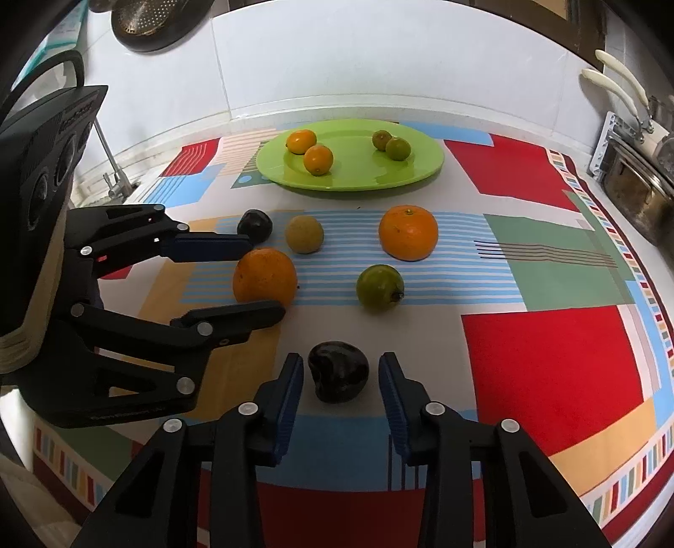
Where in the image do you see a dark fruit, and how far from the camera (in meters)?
[338,371], 0.111 meters

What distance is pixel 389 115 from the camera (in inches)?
12.96

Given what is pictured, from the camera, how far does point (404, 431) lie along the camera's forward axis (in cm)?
7.3

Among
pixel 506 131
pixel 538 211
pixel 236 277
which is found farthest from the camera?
pixel 506 131

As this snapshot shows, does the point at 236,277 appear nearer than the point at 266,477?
No

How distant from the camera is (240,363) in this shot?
140mm

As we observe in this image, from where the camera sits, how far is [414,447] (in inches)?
2.56

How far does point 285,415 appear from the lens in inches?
3.13

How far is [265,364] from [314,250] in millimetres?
86

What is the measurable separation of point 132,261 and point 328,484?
0.507 feet

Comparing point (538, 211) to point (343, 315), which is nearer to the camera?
point (343, 315)

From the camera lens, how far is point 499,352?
13.4cm

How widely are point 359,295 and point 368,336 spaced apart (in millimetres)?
24

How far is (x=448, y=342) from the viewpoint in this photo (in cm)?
14.1

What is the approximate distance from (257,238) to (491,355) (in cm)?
18.5

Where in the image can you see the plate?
(358,177)

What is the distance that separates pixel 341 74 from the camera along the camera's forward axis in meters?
0.290

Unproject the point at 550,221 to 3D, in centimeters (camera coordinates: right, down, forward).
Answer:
(23.0, -7.5, 20.9)

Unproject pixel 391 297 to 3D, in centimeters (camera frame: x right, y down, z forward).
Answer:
(2.8, 0.4, 14.1)
